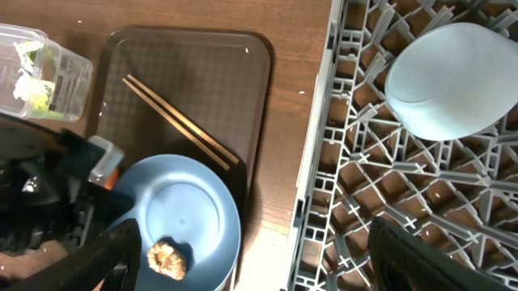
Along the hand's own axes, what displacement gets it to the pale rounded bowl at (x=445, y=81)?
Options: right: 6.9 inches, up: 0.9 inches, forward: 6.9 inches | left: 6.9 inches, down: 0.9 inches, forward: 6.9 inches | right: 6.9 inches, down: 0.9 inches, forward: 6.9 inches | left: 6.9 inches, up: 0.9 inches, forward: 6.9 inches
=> right: 6.9 inches, up: 0.9 inches, forward: 6.9 inches
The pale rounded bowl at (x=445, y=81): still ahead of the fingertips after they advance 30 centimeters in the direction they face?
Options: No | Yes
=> No
